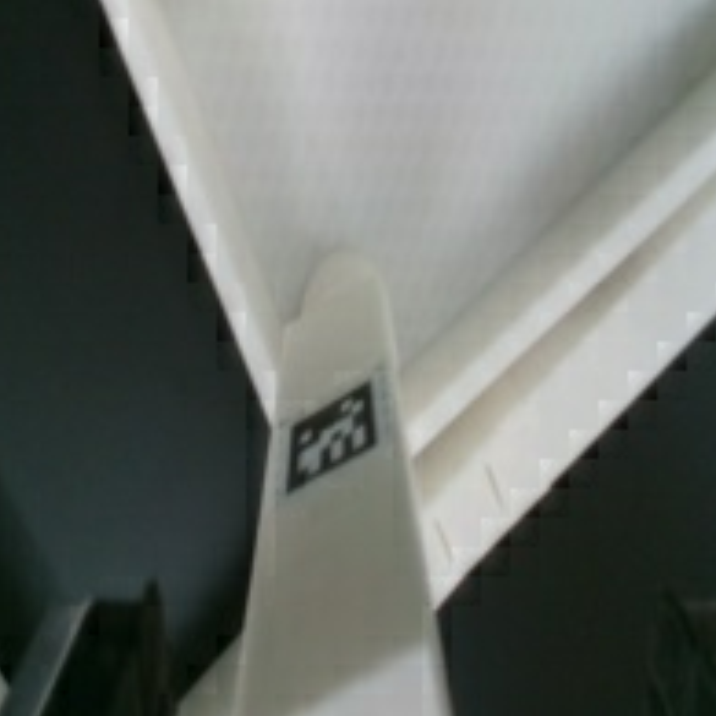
Seen from the camera, pixel (196, 512) lies at a depth of 224 millimeters.
As the crow flies, pixel (626, 42) to pixel (556, 383) is 69 millimeters.
Out of pixel (600, 567) and pixel (626, 42), the one further from the camera is pixel (600, 567).
Pixel (710, 541) is at a depth of 235 millimeters.
Measured from the camera, pixel (229, 181) is 196 millimeters away.
